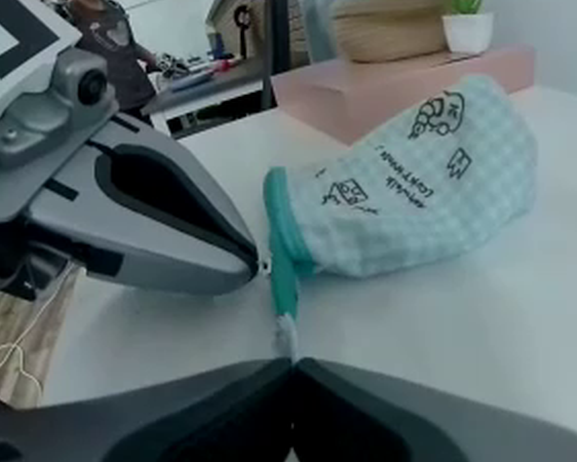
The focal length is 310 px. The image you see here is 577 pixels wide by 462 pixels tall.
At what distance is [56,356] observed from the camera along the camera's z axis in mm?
162

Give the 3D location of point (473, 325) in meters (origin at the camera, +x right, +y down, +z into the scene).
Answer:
(0.082, 0.043, 0.124)

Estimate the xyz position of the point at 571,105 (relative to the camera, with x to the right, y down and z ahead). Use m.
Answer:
(0.347, -0.149, 0.278)

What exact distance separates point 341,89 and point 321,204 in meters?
0.151

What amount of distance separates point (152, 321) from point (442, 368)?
0.500 feet

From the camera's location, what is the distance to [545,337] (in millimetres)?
107

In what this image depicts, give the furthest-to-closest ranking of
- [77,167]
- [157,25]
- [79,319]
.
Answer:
[157,25]
[79,319]
[77,167]

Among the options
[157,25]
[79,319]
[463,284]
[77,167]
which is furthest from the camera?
[157,25]

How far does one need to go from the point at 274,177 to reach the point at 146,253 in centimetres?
11.7

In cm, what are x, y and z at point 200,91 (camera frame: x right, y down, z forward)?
(-35.6, -55.3, 114.3)

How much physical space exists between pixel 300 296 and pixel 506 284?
10.6 centimetres

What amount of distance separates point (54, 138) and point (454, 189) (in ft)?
0.671

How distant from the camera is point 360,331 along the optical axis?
138 millimetres

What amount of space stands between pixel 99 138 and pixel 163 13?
5.418m

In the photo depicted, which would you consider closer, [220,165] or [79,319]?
[79,319]

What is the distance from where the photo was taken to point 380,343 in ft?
0.428

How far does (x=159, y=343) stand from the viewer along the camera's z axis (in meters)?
0.158

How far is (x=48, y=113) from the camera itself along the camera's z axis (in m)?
0.109

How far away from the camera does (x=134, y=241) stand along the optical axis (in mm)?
121

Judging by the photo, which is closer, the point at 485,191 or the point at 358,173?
the point at 485,191

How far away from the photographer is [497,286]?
0.135m

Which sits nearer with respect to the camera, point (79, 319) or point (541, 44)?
point (79, 319)

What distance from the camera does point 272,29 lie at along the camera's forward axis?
518 millimetres
